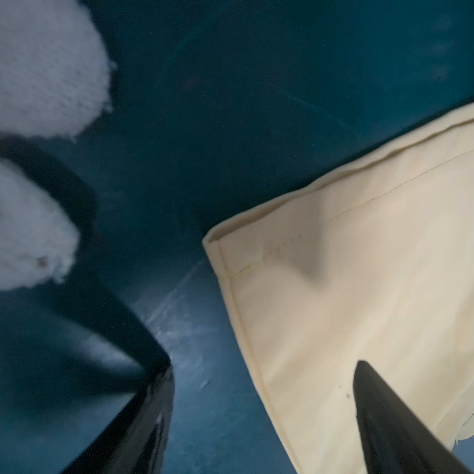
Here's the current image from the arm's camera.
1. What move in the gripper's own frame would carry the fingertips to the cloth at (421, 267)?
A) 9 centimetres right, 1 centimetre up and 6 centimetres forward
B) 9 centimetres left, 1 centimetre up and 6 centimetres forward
A) 9 centimetres right, 1 centimetre up and 6 centimetres forward
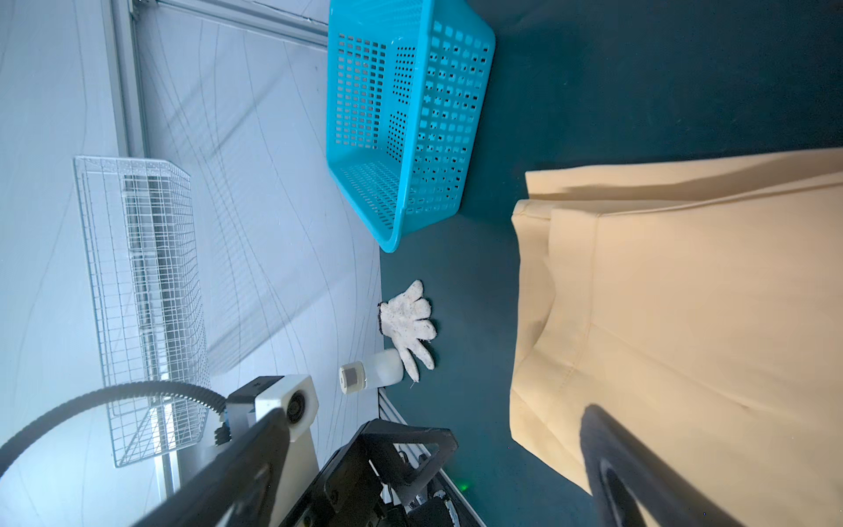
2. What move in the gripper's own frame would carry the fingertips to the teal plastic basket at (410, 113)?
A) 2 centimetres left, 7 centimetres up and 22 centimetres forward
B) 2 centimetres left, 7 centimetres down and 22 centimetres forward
A) 2 centimetres left, 7 centimetres up and 22 centimetres forward
